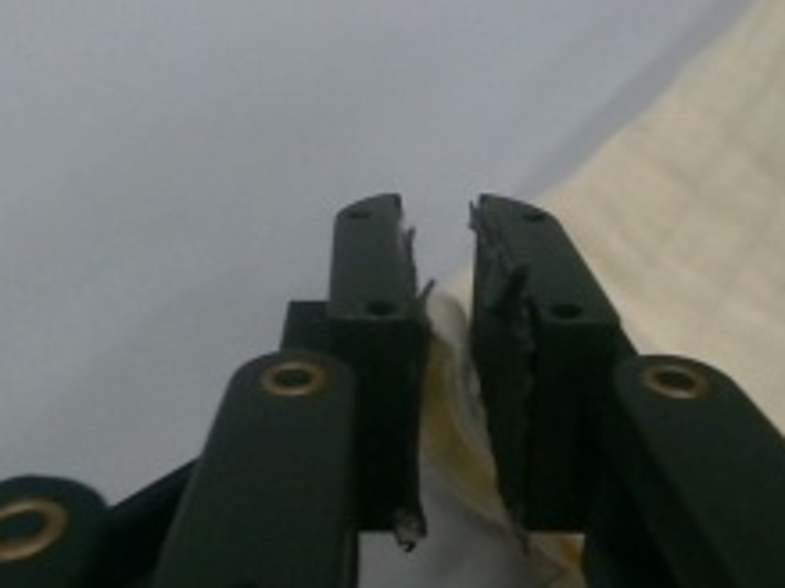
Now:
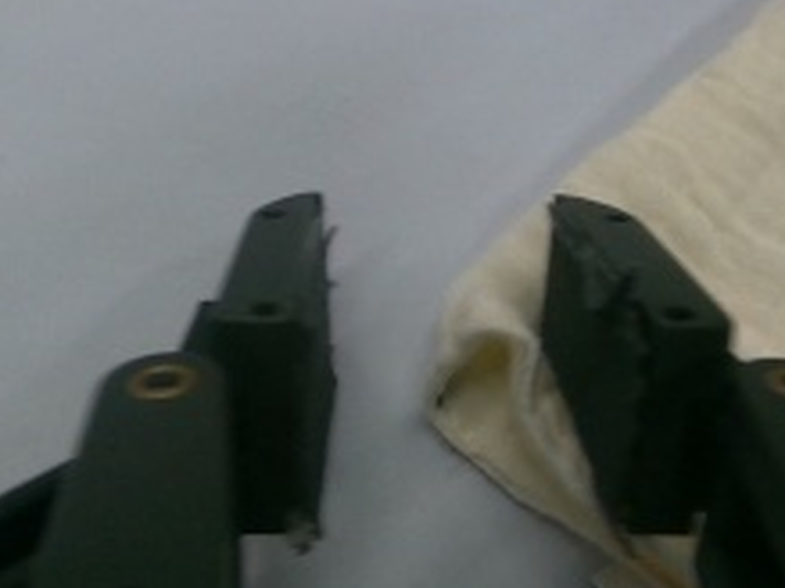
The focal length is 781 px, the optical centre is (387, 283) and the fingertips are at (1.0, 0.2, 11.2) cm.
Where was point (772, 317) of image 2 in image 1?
[695, 342]
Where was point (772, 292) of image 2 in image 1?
[694, 320]
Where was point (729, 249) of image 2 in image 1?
[657, 281]
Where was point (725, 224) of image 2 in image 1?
[653, 259]
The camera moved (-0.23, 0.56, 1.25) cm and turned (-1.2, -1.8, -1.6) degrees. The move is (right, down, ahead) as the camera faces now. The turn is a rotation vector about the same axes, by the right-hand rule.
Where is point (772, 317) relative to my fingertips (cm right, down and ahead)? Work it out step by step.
In image 1: (695, 342)
Lens distortion: small
Without the rotation = (695, 342) rotated by (1.2, 1.8, 1.6) degrees = (722, 335)
Disparity in x = 722 - 772 = -50 px
Pixels from centre = 722 - 387 = 335 px
Depth = (focal length * move right - pixels from centre * move ahead) / disparity = (781 * (-0.23) - 335 * 1.25) / (-50) = (-179.63 - 418.75) / (-50) = -598.38 / (-50) = 12.0 cm
Right of the camera = (x - centre x) * depth / focal length = (772 - 387) * 12.0 / 781 = 5.9 cm
Down from the camera = (y - centre y) * depth / focal length = (317 - 283) * 12.0 / 781 = 0.5 cm
From the fingertips = (right, down, depth) - fingertips = (5.9, 0.5, 12.0) - (1.0, 0.2, 11.2) = (4.9, 0.3, 0.8) cm
Between the fingers? maybe
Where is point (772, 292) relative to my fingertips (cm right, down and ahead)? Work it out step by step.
In image 1: (694, 320)
Lens distortion: small
Without the rotation = (694, 320) rotated by (1.2, 1.8, 1.6) degrees = (721, 313)
Disparity in x = 721 - 772 = -51 px
Pixels from centre = 721 - 387 = 334 px
Depth = (focal length * move right - pixels from centre * move ahead) / disparity = (781 * (-0.23) - 334 * 1.25) / (-51) = (-179.63 - 417.5) / (-51) = -597.13 / (-51) = 11.7 cm
Right of the camera = (x - centre x) * depth / focal length = (772 - 387) * 11.7 / 781 = 5.8 cm
Down from the camera = (y - centre y) * depth / focal length = (292 - 283) * 11.7 / 781 = 0.1 cm
From the fingertips = (right, down, depth) - fingertips = (5.8, 0.1, 11.7) - (1.0, 0.2, 11.2) = (4.8, -0.1, 0.5) cm
Between the fingers? maybe
